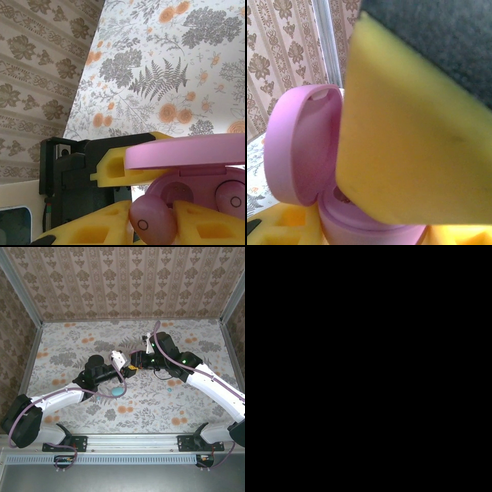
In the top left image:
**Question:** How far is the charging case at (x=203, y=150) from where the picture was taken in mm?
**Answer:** 63

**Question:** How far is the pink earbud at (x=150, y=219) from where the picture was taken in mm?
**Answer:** 77

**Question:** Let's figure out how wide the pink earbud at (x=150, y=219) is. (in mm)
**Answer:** 21

